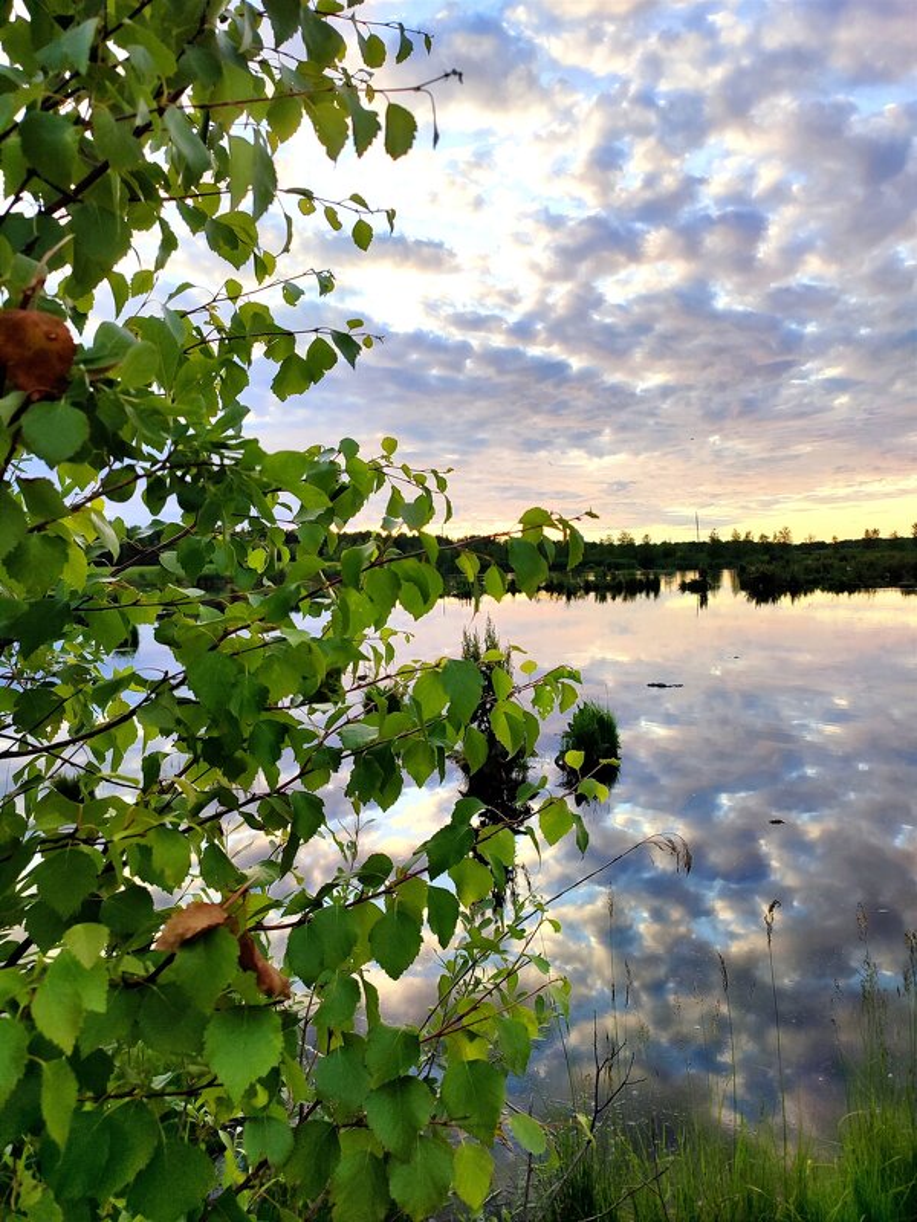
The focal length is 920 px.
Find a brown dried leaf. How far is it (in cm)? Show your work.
Pixel: (190, 924)
Endpoints: (153, 944), (223, 909)
Size in pixels = √((223 - 153)² + (944 - 909)²) = 78 px
Real size ≈ 4.4 cm
Distance = focal length × real size / size in pixels = 920 × 4.4 / 78 = 51.9 cm
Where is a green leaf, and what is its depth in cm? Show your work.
Pixel: (69, 998)
Endpoints: (49, 1039), (100, 961)
Size in pixels = √((100 - 49)² + (1039 - 961)²) = 93 px
Real size ≈ 4.8 cm
Distance = focal length × real size / size in pixels = 920 × 4.8 / 93 = 47.5 cm
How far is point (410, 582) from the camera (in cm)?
60.4
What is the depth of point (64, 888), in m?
0.551
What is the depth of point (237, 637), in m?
0.608
